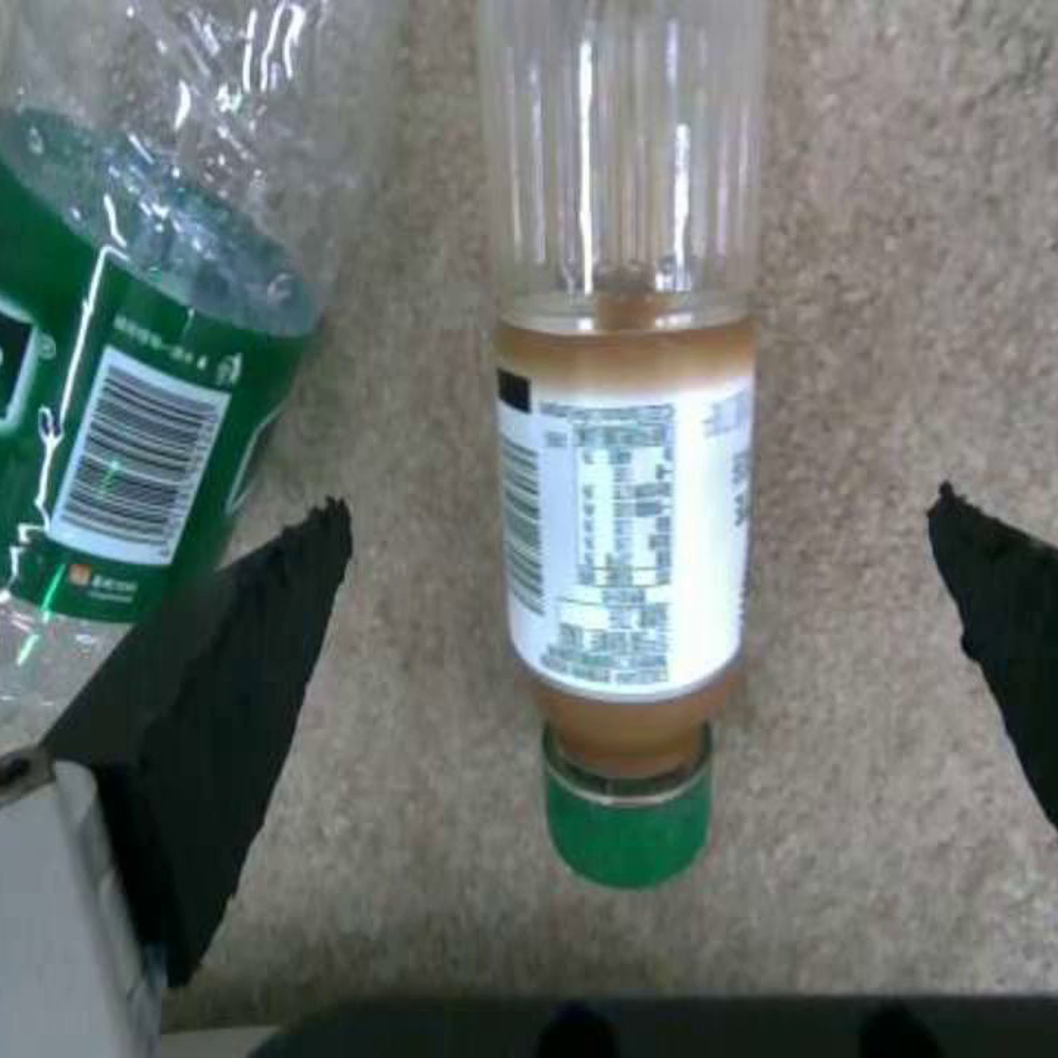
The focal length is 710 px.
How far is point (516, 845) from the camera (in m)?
0.217
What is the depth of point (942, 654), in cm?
19.3
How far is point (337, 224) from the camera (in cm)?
15.3
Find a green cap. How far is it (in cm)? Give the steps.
Position in the image: (629, 835)
Edge pixels: (547, 808), (709, 808)
Apparent size = 709 - 547 = 162 px
Physical size ≈ 3.6 cm
Depth = focal length · physical size / apparent size = 710 · 3.6 / 162 = 15.8 cm
